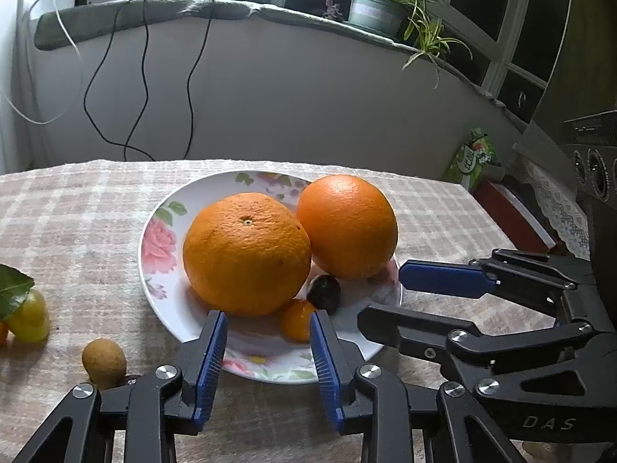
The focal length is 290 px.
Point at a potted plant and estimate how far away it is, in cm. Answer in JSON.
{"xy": [376, 13], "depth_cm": 45.8}
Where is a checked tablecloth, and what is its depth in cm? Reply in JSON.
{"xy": [56, 224], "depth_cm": 19.7}
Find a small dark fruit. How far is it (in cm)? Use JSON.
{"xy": [324, 294], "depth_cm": 17.2}
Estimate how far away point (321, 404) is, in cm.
14.2
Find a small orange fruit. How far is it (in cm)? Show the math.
Position in the image: (296, 320)
Opposite edges: (291, 341), (299, 300)
Span in the image = √((299 - 291)² + (341 - 300)²) = 42 px
Physical span ≈ 2.4 cm
Distance = focal length · physical span / span in the image = 290 · 2.4 / 42 = 16.6 cm
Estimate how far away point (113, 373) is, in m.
0.121
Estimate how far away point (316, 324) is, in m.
0.109
